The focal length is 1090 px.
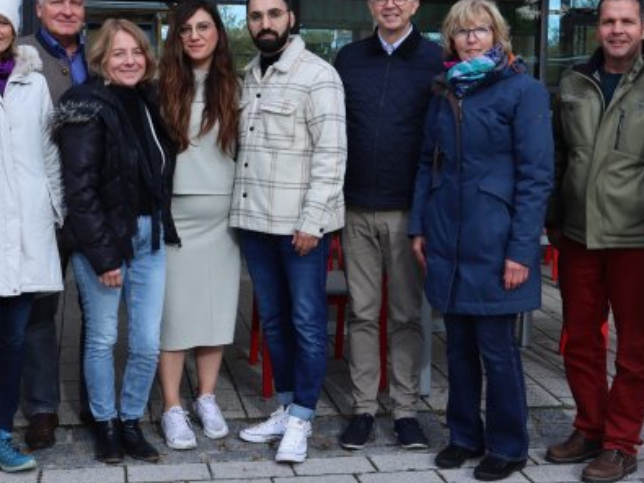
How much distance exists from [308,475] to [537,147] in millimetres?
1503

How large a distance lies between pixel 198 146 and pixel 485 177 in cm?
115

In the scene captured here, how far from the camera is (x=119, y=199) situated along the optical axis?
4093 mm

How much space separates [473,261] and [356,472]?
0.94 meters

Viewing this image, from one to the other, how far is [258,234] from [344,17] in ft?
18.7

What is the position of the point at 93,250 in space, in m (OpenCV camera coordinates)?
(-0.85, 0.03, 4.06)

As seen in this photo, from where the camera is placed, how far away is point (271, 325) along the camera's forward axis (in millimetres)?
4567

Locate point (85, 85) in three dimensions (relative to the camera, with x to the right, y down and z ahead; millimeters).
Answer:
(-892, -587, 4081)

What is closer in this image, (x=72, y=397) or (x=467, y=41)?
(x=467, y=41)

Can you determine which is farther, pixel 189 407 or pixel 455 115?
pixel 189 407

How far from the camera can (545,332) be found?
6.63 metres

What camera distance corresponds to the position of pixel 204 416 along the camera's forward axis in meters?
4.65

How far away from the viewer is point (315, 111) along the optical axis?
14.0 feet

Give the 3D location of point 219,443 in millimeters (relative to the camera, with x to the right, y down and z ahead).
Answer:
(-428, 837, 4557)

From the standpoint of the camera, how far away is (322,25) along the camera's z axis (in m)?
9.76

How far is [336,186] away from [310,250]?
10.8 inches

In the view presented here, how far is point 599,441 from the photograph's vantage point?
4.43m

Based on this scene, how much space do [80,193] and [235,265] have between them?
2.70 feet

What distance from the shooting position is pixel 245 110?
4.38 metres

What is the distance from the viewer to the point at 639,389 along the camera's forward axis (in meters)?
4.21
